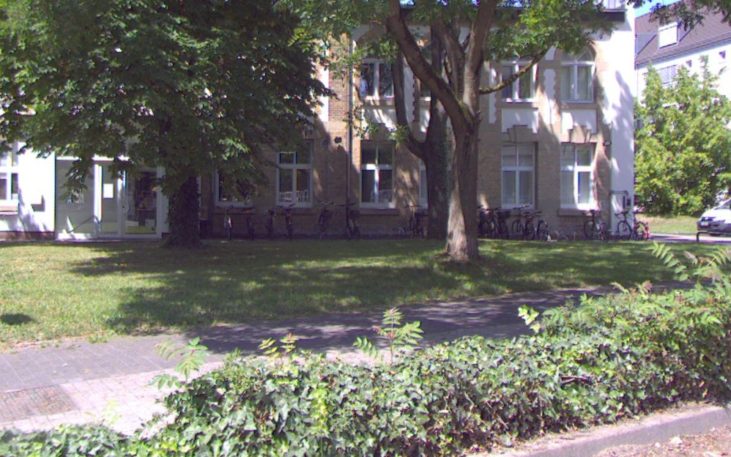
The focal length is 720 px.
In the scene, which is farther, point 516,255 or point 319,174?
point 319,174

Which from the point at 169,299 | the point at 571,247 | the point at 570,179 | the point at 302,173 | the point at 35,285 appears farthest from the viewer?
the point at 302,173

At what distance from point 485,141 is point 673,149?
17.7m

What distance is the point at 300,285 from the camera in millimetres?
9396

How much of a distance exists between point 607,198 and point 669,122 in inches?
640

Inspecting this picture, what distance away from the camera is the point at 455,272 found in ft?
36.6

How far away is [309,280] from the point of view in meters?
10.1

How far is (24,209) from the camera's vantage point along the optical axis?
70.1 ft

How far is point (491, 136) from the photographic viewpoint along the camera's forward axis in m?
26.0

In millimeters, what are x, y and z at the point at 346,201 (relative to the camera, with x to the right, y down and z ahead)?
(-711, -924, 25110)

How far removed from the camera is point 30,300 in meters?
7.96

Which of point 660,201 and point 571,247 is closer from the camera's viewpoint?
point 571,247

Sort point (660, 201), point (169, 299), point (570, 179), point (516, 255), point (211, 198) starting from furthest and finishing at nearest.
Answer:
point (660, 201)
point (570, 179)
point (211, 198)
point (516, 255)
point (169, 299)

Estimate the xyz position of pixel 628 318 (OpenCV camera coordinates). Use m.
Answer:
(1.73, 0.57, 5.13)

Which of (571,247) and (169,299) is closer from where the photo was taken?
(169,299)

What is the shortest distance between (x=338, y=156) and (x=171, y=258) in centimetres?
1243

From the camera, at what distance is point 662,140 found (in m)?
42.6

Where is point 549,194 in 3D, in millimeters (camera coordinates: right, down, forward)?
(6361, -1191, 26400)

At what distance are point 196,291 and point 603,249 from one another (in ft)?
34.0

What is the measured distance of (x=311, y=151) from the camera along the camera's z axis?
24876mm

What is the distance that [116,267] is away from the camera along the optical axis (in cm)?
1139

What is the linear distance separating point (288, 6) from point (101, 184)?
18421 millimetres

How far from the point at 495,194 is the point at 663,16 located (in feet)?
57.5
